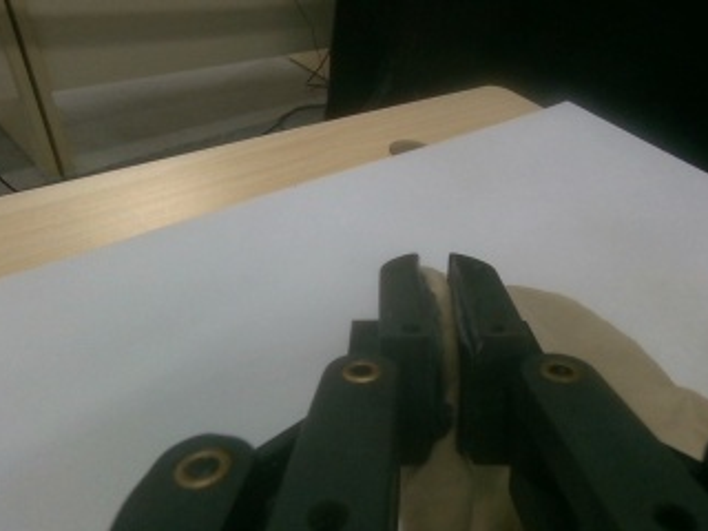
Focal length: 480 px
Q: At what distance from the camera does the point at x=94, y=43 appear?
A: The camera is 1.234 m from the point at x=94, y=43.
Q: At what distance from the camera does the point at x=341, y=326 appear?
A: The camera is 0.264 m from the point at x=341, y=326.
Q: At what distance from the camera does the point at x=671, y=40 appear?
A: The camera is 0.867 m from the point at x=671, y=40.
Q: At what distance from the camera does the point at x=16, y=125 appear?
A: The camera is 1.237 m from the point at x=16, y=125.
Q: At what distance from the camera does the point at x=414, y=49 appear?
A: The camera is 1.371 m from the point at x=414, y=49.
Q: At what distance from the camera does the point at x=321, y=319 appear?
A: The camera is 0.265 m from the point at x=321, y=319.
